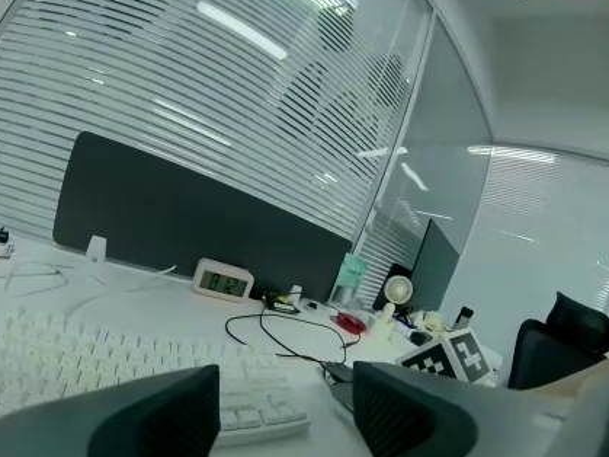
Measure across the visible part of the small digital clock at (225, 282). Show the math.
True size ≈ 13.4 cm
Edges: (196, 274), (250, 290)
Size in the image = √((250 - 196)² + (290 - 274)²) = 56 px
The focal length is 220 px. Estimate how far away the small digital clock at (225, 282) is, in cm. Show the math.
Distance from the camera = focal length · true size / size in the image = 220 · 13.4 / 56 = 52.6 cm
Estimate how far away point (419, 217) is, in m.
1.035
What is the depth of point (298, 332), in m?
0.502
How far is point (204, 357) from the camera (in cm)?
24.6
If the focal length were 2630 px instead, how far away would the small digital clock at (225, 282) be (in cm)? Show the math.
Distance from the camera = focal length · true size / size in the image = 2630 · 13.4 / 56 = 629.3 cm
